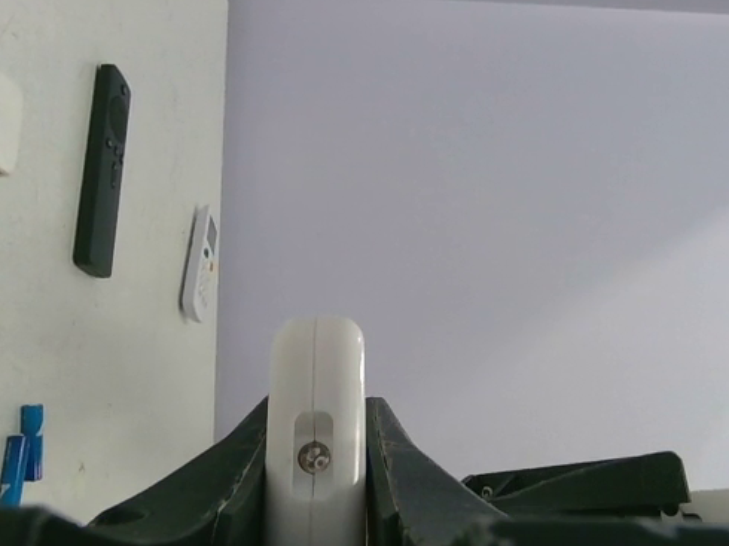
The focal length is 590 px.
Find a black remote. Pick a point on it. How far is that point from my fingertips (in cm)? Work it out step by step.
Where the fingertips would meet: at (328, 405), depth ≈ 14.9 cm
Black remote: at (103, 167), depth ≈ 39.9 cm
Ahead = object depth - fingertip depth = 39.9 - 14.9 = 25.0 cm
Right of the fingertips ≈ -16.3 cm
Down from the fingertips ≈ -13.4 cm
Total distance = sqrt(ahead^2 + right^2 + down^2) = sqrt(25.0^2 + (-16.3)^2 + (-13.4)^2) = 32.7 cm
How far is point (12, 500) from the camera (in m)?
0.307
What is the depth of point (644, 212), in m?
0.875
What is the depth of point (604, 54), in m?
0.879
